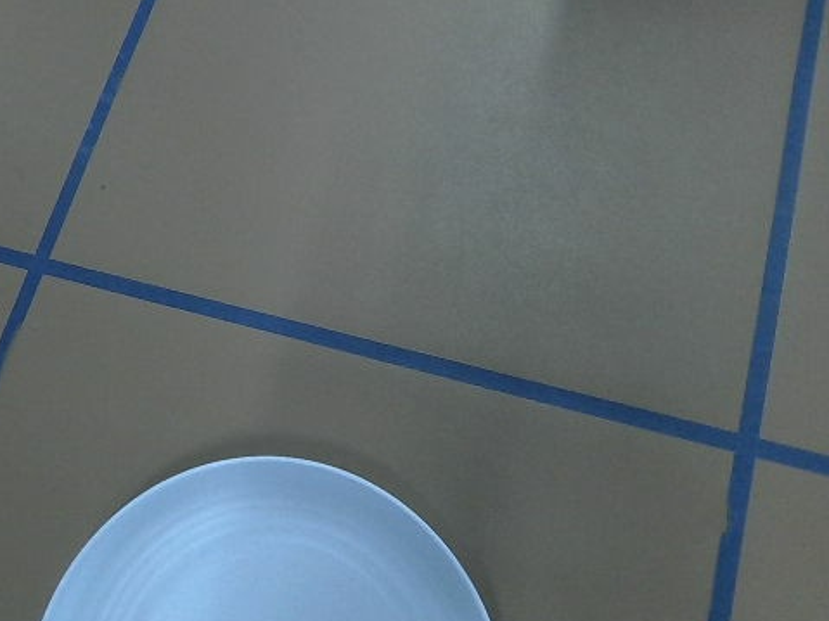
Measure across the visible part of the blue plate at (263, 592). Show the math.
Actual size: about 20.8 cm
Edge pixels: (56, 593), (475, 593)
Size in pixels = 475 - 56 = 419 px
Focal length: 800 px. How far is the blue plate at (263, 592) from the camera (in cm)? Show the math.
Depth = focal length * actual size / size in pixels = 800 * 20.8 / 419 = 39.7 cm
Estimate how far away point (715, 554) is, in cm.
39.4
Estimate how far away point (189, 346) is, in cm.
45.6
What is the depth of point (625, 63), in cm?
47.3
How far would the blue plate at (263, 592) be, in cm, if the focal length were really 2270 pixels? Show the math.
Depth = focal length * actual size / size in pixels = 2270 * 20.8 / 419 = 112.7 cm
